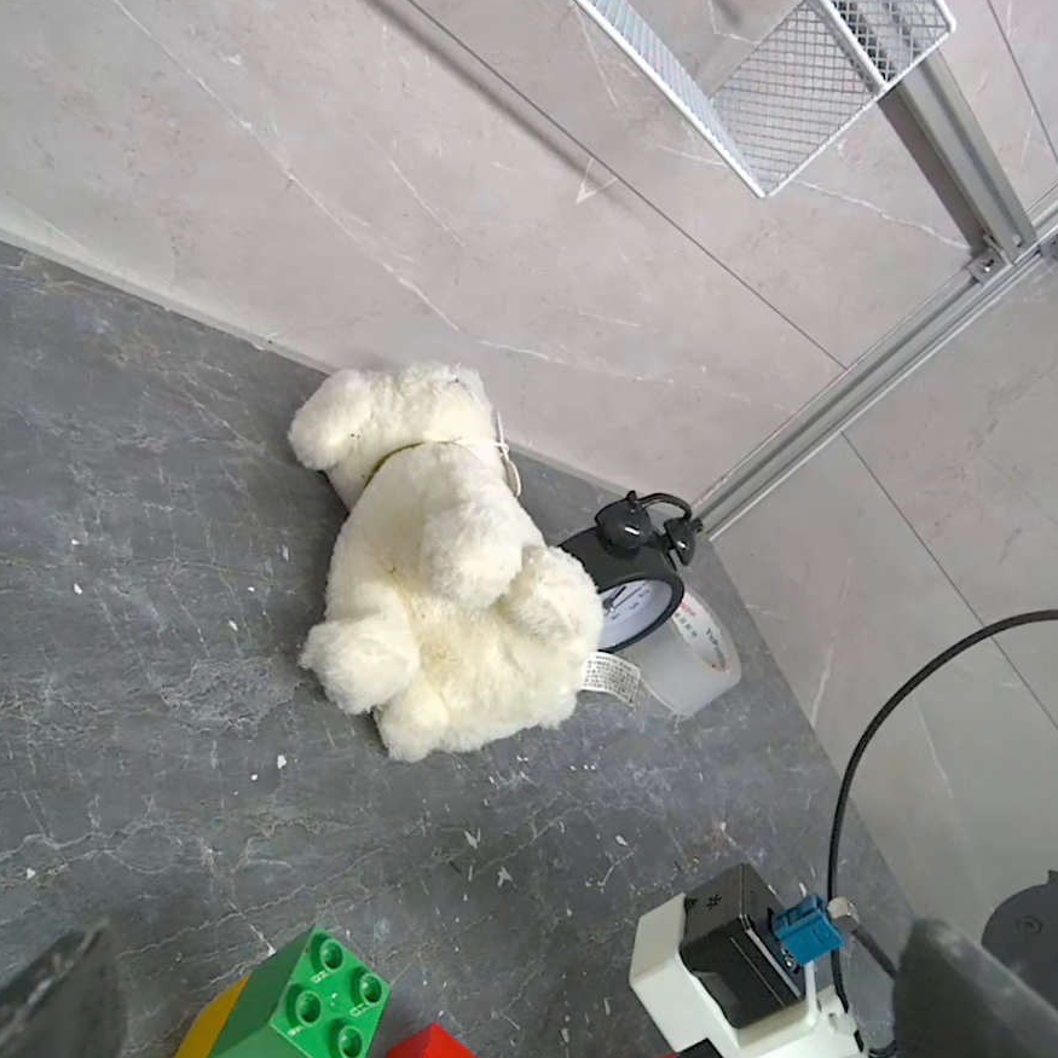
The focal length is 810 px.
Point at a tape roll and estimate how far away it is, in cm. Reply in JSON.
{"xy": [682, 664], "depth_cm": 63.3}
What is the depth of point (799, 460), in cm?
95.0
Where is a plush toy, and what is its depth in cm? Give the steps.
Location: (456, 634)
Endpoints: (437, 365), (457, 749)
Span in the image = sqrt((457 - 437)^2 + (749 - 365)^2) = 385 px
Real span: about 21.2 cm
Distance from the camera = focal length * real span / span in the image = 810 * 21.2 / 385 = 44.6 cm
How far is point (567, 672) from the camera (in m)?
0.425
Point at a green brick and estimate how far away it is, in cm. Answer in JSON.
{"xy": [295, 1042], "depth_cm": 23.0}
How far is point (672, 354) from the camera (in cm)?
78.9
